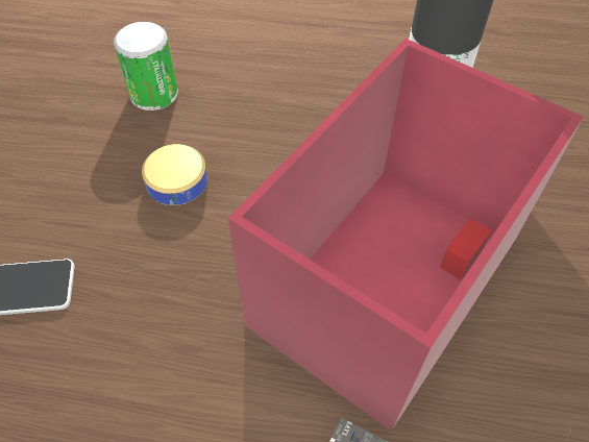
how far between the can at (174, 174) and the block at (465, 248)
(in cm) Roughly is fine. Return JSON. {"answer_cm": 38}
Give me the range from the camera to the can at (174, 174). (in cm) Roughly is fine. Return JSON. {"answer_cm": 79}
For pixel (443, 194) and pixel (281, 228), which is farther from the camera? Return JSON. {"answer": "pixel (443, 194)"}
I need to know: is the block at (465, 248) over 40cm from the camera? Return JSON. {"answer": true}
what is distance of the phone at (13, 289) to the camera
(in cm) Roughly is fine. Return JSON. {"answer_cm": 72}
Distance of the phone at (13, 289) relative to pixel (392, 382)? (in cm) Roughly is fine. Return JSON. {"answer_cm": 47}
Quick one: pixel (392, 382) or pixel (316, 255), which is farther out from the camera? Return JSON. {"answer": "pixel (316, 255)"}
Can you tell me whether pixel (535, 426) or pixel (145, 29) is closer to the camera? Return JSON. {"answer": "pixel (535, 426)"}
